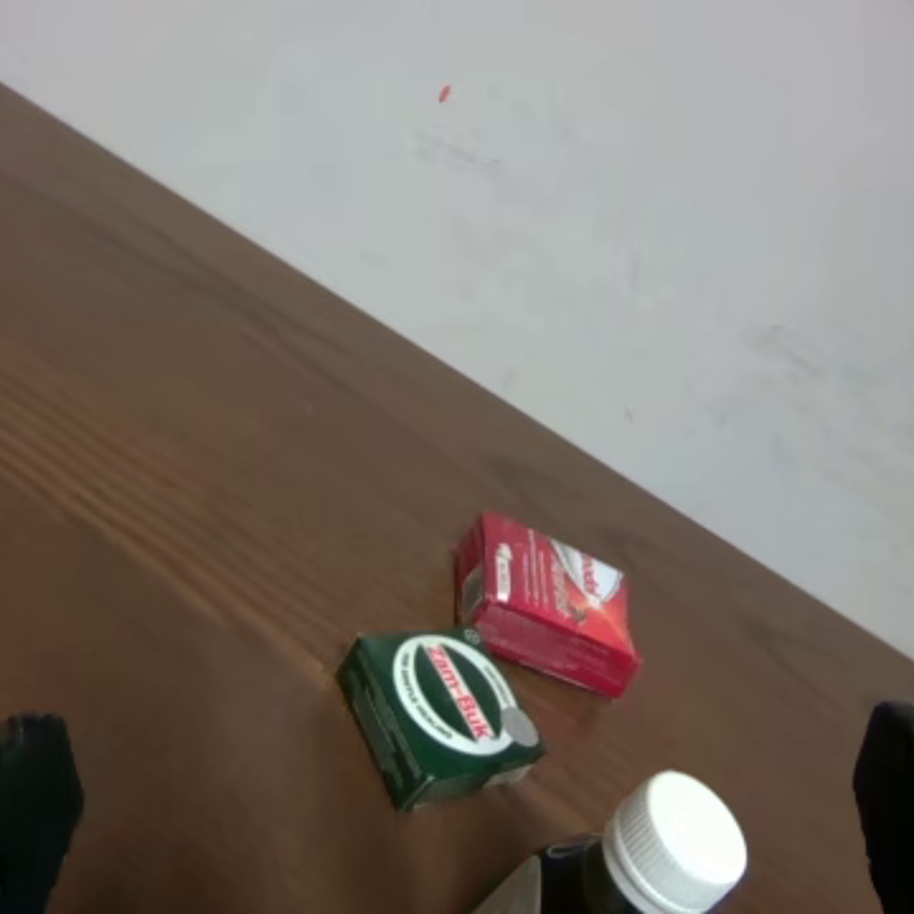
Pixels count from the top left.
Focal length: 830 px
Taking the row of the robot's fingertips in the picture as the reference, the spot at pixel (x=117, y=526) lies above it.
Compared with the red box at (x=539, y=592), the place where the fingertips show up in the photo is lower.
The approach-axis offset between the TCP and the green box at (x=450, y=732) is 6.1 inches.
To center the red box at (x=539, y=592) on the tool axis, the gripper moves 1.6 inches right and 6.1 inches down.
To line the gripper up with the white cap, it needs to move 2.1 inches right.
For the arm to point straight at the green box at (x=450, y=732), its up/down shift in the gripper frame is 5.9 inches down.
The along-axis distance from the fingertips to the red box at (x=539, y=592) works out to 9.8 inches.
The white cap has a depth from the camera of 7.5 inches.
